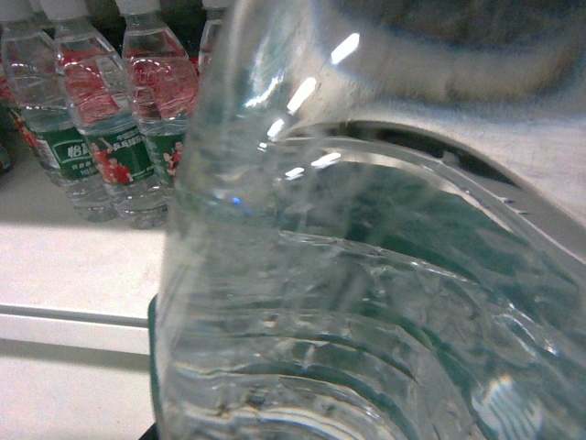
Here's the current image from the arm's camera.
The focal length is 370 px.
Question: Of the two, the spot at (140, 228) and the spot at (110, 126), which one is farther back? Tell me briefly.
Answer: The spot at (140, 228) is further.

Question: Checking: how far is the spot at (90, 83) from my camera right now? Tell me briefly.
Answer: Maybe 31.1 cm.

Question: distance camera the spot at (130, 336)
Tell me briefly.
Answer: The camera is 31.6 cm from the spot at (130, 336).

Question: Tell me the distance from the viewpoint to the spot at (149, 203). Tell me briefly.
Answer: Around 38.9 cm.

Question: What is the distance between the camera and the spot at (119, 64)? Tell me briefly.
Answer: Roughly 31.6 cm.

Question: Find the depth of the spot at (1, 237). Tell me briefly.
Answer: 41.8 cm.

